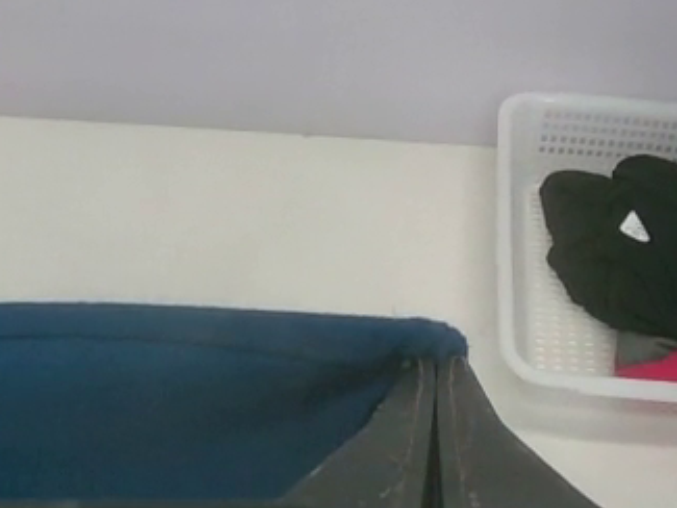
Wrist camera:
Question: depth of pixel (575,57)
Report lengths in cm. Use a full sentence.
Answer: The estimated depth of pixel (575,57) from the camera is 82.6 cm.

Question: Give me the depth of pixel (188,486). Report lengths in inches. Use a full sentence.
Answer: The estimated depth of pixel (188,486) from the camera is 6.6 in.

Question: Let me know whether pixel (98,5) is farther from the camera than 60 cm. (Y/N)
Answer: Y

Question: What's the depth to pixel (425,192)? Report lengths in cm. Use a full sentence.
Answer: Pixel (425,192) has a depth from the camera of 88.9 cm.

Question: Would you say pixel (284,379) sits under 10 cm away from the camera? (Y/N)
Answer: N

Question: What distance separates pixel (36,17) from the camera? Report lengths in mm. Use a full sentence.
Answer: Along the camera's viewing axis, pixel (36,17) is 883 mm out.

